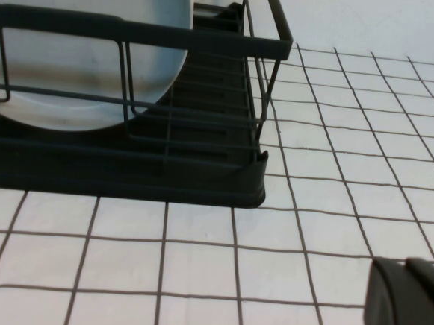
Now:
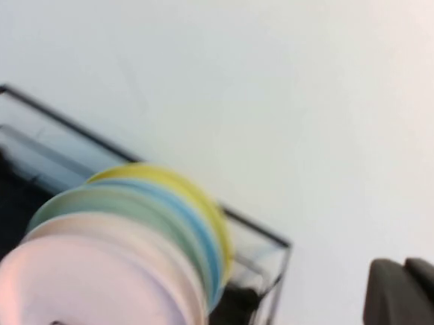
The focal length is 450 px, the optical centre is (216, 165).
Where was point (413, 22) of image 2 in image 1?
out of view
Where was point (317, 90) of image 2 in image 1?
out of view
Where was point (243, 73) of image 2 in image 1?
out of view
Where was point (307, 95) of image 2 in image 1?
out of view
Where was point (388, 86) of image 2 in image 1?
out of view
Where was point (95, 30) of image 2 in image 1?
out of view
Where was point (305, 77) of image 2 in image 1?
out of view
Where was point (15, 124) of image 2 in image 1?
out of view
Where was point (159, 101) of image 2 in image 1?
out of view
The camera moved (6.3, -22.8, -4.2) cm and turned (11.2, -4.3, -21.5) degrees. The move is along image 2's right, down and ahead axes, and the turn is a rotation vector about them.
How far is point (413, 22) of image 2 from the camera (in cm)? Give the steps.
Same point in image 1: out of view, so can't triangulate
Estimated depth ≈ 41.3 cm
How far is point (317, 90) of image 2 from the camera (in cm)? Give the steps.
Same point in image 1: out of view, so can't triangulate
Estimated depth ≈ 45.0 cm
